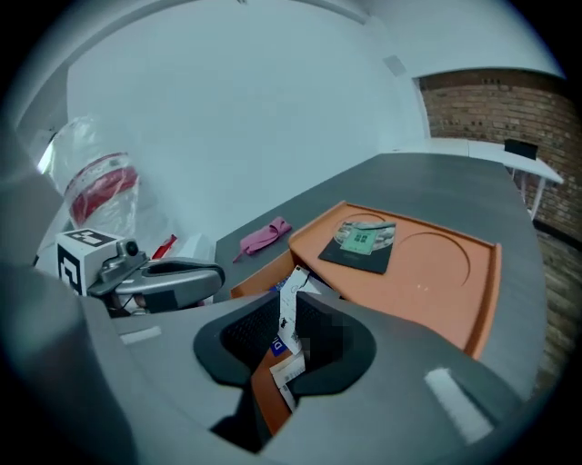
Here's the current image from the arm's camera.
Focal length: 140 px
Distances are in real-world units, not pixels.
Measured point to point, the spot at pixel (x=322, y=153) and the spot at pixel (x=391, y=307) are 26.4 inches apart.
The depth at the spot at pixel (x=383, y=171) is 19.8 inches.
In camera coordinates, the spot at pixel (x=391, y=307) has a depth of 3.3 inches.
